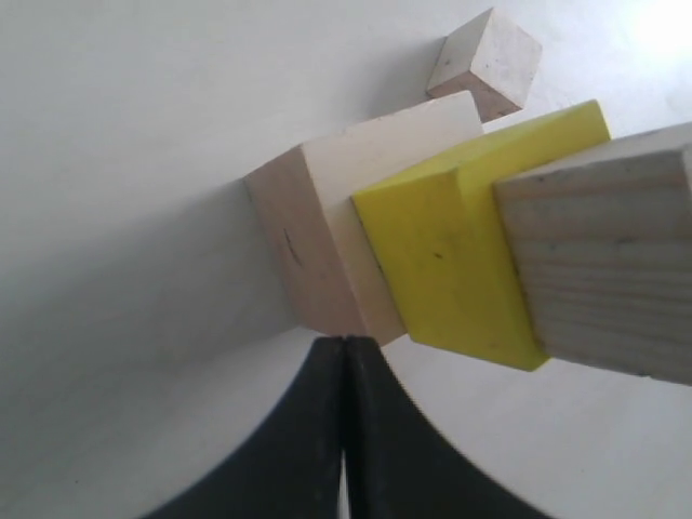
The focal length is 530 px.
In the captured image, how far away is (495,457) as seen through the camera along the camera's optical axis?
311 mm

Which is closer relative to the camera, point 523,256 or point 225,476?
point 225,476

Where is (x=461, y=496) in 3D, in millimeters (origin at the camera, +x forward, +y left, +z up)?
(63, -14, -30)

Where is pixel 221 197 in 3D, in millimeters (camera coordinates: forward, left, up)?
(251, 58, 18)

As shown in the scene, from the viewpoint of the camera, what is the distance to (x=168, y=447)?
23.6cm

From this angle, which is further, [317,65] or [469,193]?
[317,65]

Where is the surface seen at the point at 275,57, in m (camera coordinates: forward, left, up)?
(0.267, 0.034, 0.088)

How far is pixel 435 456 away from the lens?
0.07 m

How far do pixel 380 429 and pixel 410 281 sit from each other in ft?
0.33

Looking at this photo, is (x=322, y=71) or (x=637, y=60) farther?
(x=637, y=60)

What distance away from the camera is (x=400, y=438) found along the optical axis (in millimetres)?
77

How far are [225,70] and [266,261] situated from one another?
0.09 metres

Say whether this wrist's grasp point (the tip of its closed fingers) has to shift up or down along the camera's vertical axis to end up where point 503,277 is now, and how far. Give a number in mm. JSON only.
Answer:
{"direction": "up", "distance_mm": 21}

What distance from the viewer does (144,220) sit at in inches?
9.32

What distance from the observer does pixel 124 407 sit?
0.23m

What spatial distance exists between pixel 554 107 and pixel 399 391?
0.30 m

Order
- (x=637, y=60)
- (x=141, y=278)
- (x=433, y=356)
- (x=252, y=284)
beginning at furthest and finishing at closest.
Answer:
(x=637, y=60) > (x=433, y=356) > (x=252, y=284) > (x=141, y=278)

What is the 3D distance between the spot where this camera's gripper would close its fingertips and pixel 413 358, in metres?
0.18

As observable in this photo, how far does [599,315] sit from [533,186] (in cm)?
3.3

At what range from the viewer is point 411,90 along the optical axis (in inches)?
11.79

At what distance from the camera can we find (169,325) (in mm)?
239

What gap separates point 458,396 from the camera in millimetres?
302

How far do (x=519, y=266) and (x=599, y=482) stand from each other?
281 mm

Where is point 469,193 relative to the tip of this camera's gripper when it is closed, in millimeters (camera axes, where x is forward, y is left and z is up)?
(18, -31, 43)

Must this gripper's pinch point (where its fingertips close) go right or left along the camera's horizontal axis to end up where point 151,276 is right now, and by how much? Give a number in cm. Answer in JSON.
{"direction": "left", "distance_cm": 8.7}

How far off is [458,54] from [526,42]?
35mm

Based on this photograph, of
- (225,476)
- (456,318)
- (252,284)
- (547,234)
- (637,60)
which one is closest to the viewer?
(225,476)
